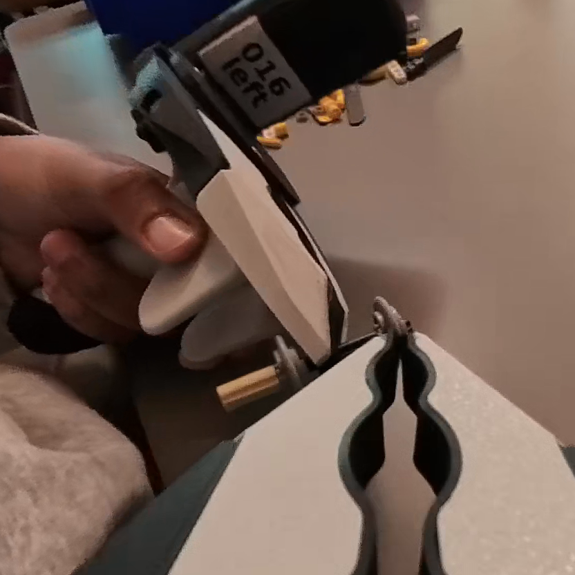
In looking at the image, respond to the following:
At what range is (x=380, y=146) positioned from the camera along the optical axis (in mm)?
359

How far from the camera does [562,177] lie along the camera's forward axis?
29.4cm

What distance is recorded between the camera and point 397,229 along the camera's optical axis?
11.67 inches

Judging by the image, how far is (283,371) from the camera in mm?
157

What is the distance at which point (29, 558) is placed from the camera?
0.468 feet

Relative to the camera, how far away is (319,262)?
213mm

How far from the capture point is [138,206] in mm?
203

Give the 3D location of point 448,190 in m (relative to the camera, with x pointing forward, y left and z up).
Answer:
(0.311, -0.093, 0.052)

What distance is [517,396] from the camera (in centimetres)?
20.2

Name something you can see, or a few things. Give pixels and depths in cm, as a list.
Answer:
- grey bush (287, 359): 15.3 cm
- grey wheel (388, 315): 15.0 cm
- tan bush (247, 387): 15.9 cm

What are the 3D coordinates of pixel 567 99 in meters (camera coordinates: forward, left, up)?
(0.349, -0.181, 0.117)
